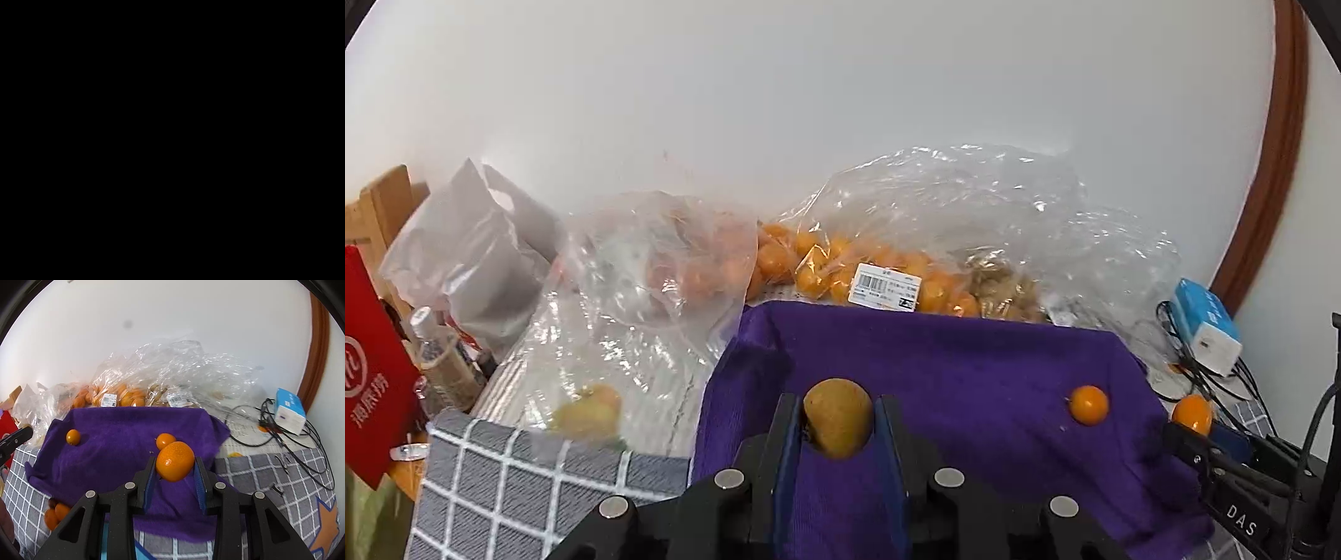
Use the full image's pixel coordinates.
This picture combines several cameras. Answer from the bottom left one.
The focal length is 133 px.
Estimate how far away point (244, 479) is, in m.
0.17
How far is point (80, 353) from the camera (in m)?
0.31
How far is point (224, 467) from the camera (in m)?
0.20
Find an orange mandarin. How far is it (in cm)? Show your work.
Position in the image: (174, 460)
Opposite edges: (160, 476), (189, 447)
Apparent span = √((189 − 160)² + (476 − 447)²) = 41 px
True span ≈ 3.4 cm
Distance = focal length × true span / apparent span = 133 × 3.4 / 41 = 11.0 cm
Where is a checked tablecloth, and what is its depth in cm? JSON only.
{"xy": [269, 469], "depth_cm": 17.5}
